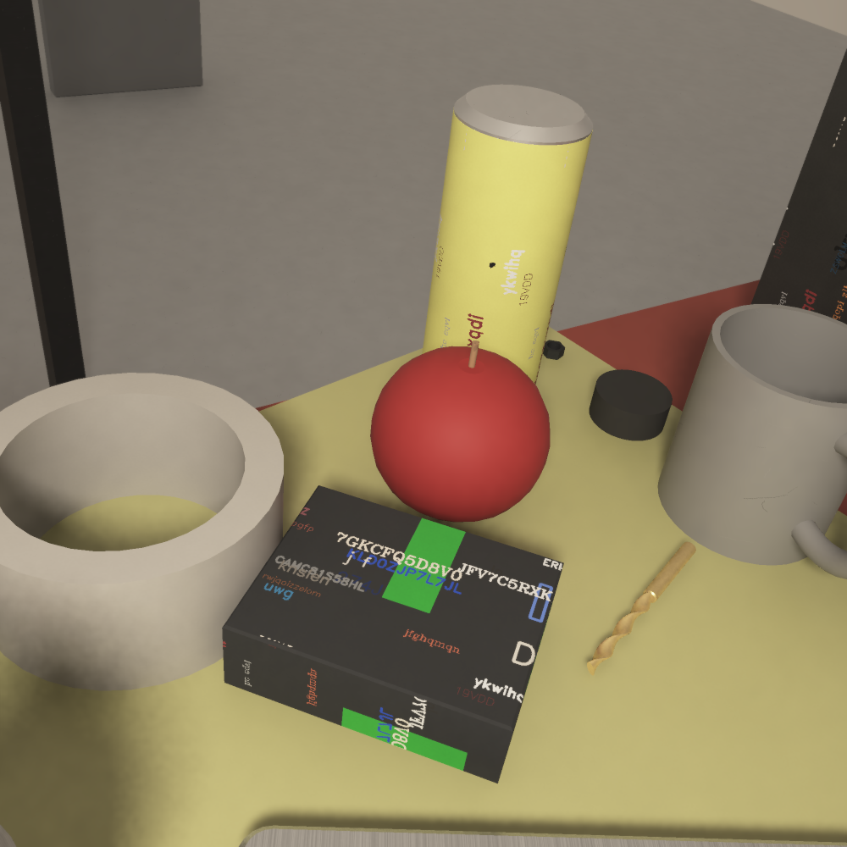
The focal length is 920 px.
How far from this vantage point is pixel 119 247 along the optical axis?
226.2 cm

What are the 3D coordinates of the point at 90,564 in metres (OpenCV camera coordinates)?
(-0.094, 0.040, 0.258)

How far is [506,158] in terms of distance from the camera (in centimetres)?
33.2

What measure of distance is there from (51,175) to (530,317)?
1.29 m

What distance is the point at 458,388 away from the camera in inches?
12.69

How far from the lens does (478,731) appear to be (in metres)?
0.26

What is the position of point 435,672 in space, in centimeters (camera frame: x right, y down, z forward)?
(0.4, 7.2, 26.6)

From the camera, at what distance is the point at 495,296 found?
365 mm

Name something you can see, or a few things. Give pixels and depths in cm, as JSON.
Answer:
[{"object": "cap", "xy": [630, 405], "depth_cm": 40.6}]

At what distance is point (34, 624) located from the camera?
10.49 inches

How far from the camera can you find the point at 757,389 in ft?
1.04

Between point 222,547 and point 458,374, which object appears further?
point 458,374

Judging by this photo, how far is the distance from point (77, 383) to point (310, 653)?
0.13m

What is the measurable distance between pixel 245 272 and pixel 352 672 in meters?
2.06

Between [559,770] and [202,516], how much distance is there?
158 mm

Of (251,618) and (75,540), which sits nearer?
(251,618)

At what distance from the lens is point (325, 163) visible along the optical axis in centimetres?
280.1

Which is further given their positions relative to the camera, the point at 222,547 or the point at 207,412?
the point at 207,412
